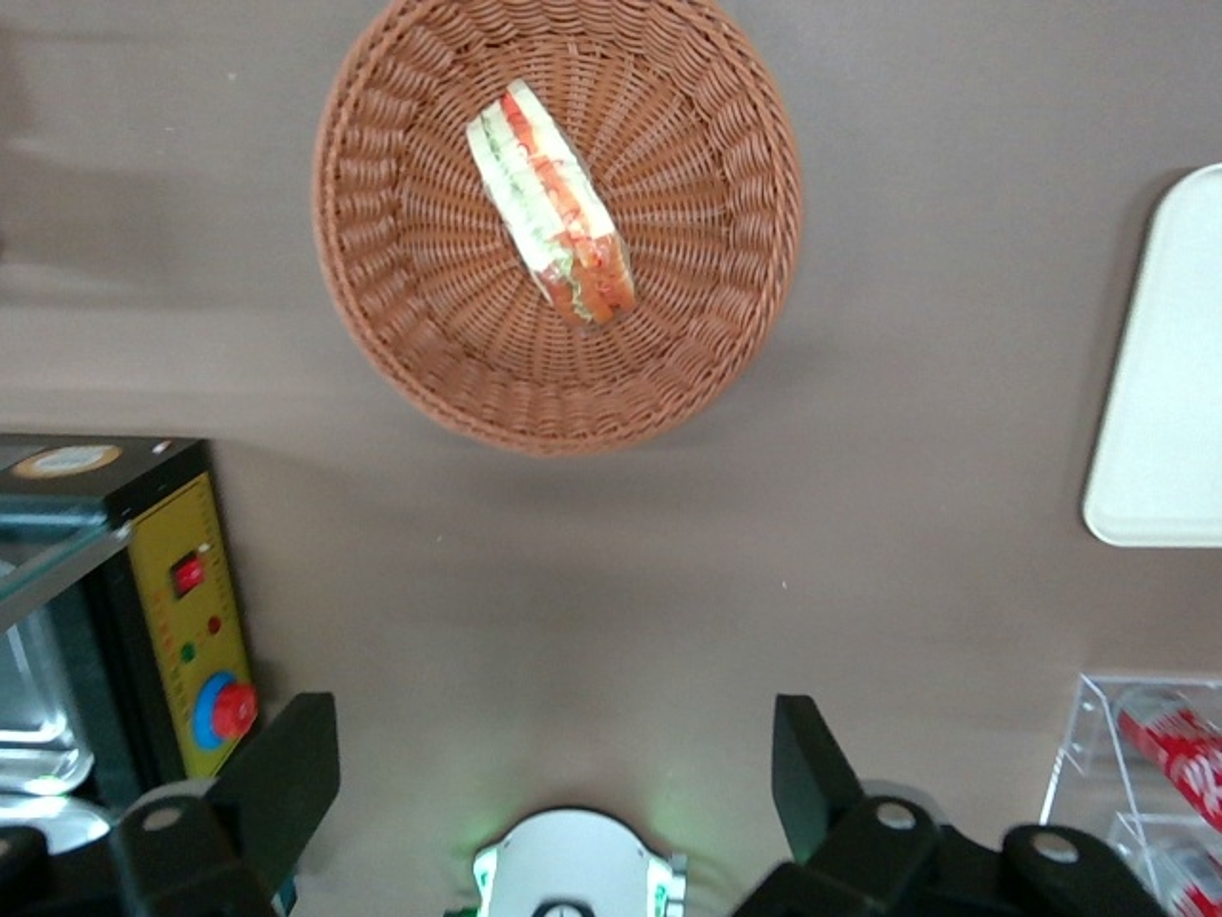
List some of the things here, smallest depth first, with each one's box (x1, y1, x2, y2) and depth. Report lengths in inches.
1. wrapped sandwich: [468, 80, 636, 325], 14.9 in
2. brown wicker basket: [315, 0, 802, 455], 18.2 in
3. black and yellow oven: [0, 434, 258, 820], 19.0 in
4. metal tray: [0, 608, 94, 795], 21.1 in
5. white plastic tray: [1085, 164, 1222, 546], 21.2 in
6. clear acrylic box: [1041, 674, 1222, 898], 25.2 in

